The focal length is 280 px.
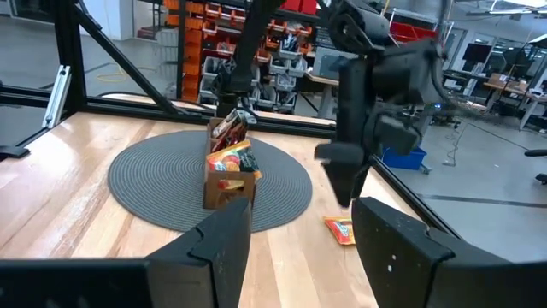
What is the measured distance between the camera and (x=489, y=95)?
4.409 metres

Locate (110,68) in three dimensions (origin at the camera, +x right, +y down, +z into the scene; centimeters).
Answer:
(-206.1, -106.4, 342.3)

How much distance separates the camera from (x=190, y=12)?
2129mm

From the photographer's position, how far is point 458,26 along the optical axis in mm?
4181

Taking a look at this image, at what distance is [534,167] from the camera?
3.318m

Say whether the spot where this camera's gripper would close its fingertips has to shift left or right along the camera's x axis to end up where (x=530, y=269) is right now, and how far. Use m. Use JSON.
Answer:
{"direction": "right", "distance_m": 0.026}

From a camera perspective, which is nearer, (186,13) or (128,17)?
(186,13)

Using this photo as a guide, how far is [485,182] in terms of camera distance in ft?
8.634

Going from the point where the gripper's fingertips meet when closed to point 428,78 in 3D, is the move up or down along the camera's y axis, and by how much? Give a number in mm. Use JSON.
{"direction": "up", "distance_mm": 105}

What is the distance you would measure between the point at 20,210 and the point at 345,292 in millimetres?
426

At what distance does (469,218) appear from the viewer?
2.000m

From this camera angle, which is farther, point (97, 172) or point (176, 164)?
point (176, 164)

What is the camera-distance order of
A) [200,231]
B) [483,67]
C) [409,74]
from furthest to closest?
[483,67] → [409,74] → [200,231]

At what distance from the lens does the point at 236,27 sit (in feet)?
6.938

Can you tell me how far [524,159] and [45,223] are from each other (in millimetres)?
4729

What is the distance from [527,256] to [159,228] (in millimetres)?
2284

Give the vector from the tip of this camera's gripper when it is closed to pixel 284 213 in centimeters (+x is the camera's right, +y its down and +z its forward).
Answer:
(0.4, 7.9, 33.9)

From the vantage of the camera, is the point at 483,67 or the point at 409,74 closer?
the point at 409,74

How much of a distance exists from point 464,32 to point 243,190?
16.752 ft

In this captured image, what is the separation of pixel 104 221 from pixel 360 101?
1.235ft

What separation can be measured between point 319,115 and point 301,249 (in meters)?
2.239

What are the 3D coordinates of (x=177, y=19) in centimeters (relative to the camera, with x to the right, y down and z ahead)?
(-81.1, -110.6, 226.6)

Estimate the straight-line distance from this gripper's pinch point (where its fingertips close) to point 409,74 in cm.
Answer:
27.1

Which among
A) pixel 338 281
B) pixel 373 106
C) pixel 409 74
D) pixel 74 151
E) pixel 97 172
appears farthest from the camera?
pixel 74 151

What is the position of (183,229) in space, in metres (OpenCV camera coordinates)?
(-0.125, 0.104, 0.374)

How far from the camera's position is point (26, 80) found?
2.552 metres

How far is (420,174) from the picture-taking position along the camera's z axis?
2.518 metres
